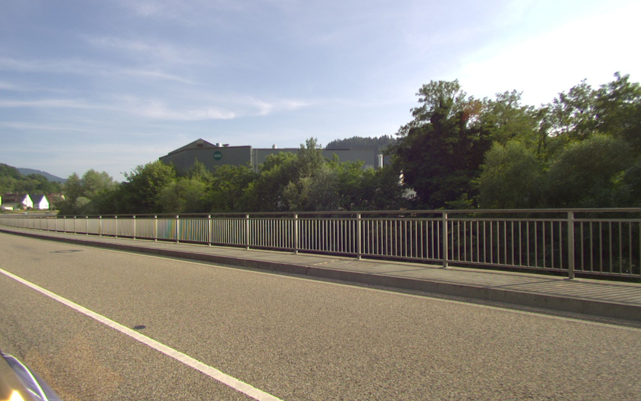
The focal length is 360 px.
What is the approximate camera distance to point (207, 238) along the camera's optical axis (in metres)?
13.6

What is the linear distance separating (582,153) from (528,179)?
4.17 meters

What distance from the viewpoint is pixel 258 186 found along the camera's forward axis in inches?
1799

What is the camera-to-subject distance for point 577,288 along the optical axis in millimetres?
27189

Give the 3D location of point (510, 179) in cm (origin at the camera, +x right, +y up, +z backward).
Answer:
(1496, 159, -2837)

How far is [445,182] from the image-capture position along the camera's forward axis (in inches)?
1339

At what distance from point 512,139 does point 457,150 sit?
193 inches

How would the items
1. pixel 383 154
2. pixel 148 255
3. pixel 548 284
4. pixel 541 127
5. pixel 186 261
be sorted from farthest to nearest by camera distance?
pixel 541 127 → pixel 383 154 → pixel 548 284 → pixel 148 255 → pixel 186 261

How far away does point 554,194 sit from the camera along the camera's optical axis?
25836mm

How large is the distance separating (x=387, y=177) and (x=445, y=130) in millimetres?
7159

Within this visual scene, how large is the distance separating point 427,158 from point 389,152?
207 inches

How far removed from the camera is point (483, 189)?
29.9m

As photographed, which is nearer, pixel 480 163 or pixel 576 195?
pixel 576 195

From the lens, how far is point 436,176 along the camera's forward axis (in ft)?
118

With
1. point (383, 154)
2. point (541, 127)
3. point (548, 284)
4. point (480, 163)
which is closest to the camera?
point (548, 284)

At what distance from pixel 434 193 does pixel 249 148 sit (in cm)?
4747

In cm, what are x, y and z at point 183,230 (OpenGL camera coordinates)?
(-559, -118, -1483)

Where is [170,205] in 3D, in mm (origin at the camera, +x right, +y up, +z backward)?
(-25555, -780, -61857)

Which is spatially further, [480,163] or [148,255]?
[480,163]

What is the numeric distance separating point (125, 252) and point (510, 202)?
26.2 meters

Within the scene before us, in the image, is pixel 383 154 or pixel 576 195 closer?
pixel 576 195

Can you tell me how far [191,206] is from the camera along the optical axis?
182ft

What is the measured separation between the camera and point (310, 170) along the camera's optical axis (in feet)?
152
